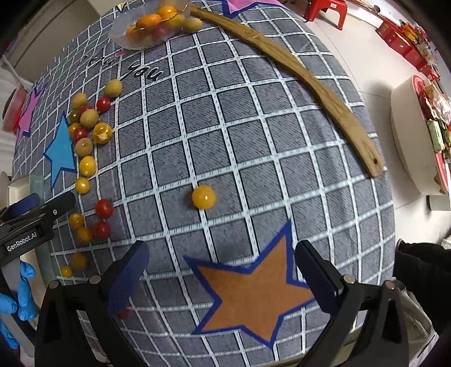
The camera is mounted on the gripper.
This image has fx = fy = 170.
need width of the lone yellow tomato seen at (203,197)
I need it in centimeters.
2.2

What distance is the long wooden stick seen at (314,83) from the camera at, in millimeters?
146

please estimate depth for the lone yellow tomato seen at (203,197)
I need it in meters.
0.146

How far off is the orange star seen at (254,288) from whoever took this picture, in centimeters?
15.3

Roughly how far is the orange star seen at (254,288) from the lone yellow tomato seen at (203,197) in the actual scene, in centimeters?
10.4

